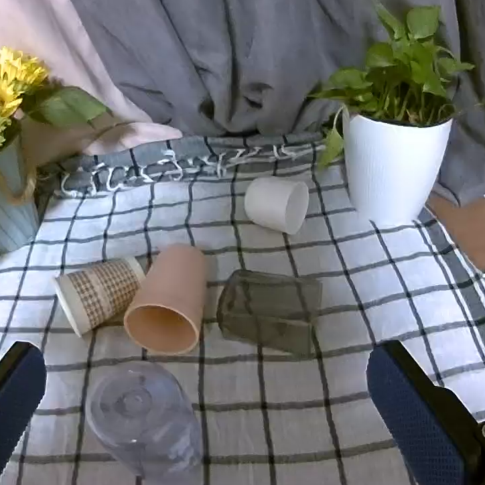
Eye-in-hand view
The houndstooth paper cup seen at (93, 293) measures 5.9 cm across.
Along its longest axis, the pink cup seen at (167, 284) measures 11.9 cm.
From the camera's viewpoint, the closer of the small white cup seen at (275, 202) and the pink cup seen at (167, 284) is the pink cup.
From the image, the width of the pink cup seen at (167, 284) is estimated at 6.5 cm.
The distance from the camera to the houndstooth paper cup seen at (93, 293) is 41.5 cm.
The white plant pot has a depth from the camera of 44.0 cm.
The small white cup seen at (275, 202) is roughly 8.3 cm across.
